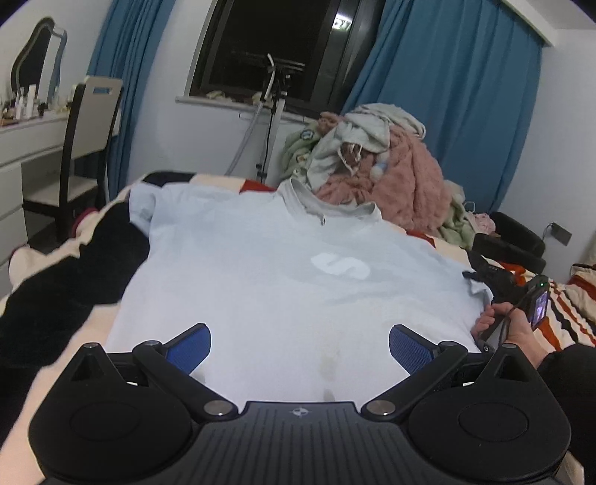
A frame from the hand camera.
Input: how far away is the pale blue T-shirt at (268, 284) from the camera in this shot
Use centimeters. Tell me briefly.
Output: The z-distance from the camera to the pale blue T-shirt at (268, 284) is 35.0 centimeters.
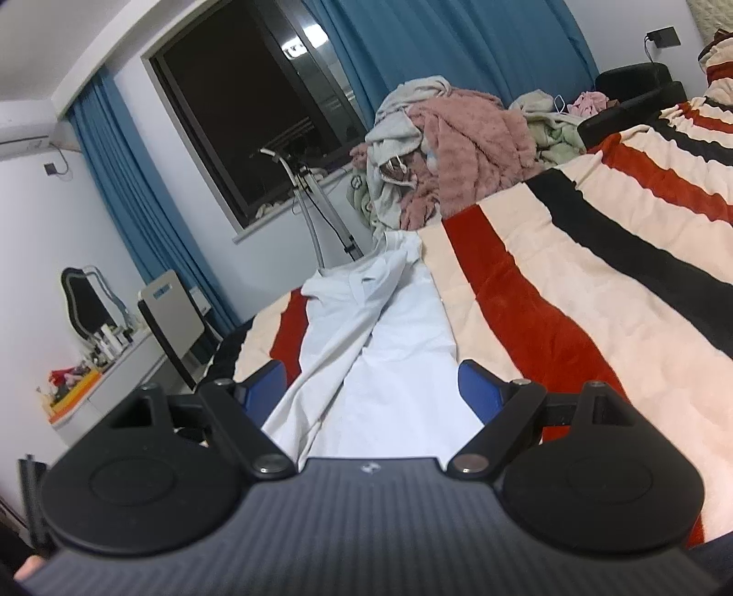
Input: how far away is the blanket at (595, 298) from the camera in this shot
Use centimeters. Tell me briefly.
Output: The z-distance from the camera to the blanket at (595, 298) is 34.4 centimeters.
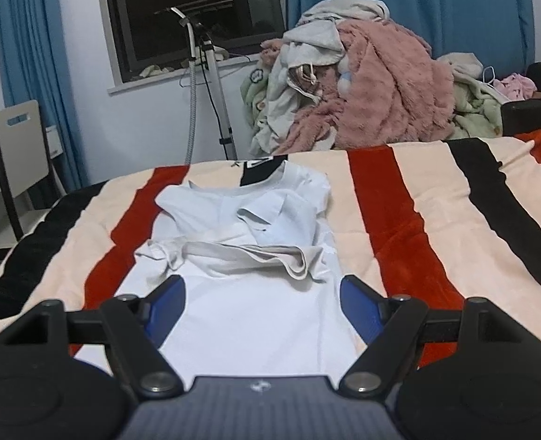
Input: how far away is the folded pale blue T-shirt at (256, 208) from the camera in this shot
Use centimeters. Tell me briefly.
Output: The z-distance from the camera to the folded pale blue T-shirt at (256, 208) is 47.8 centimeters.
